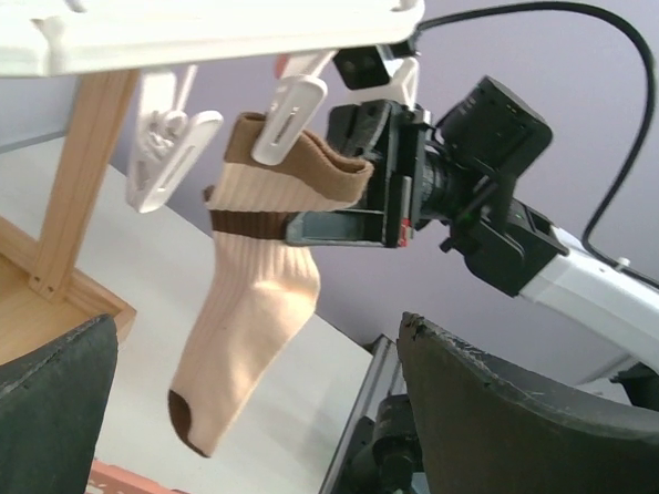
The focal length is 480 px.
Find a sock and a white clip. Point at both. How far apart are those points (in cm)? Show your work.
Sock: pixel (257, 310), depth ≈ 30.5 cm
White clip: pixel (172, 133), depth ≈ 16.9 cm
Offset across the image ≈ 8.1 cm
Depth offset = 30.5 - 16.9 = 13.6 cm
Total distance = sqrt(offset across the image^2 + depth offset^2) = sqrt(8.1^2 + 13.6^2) = 15.8 cm
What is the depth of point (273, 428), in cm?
63.5
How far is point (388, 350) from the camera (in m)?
0.849
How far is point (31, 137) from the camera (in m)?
0.864
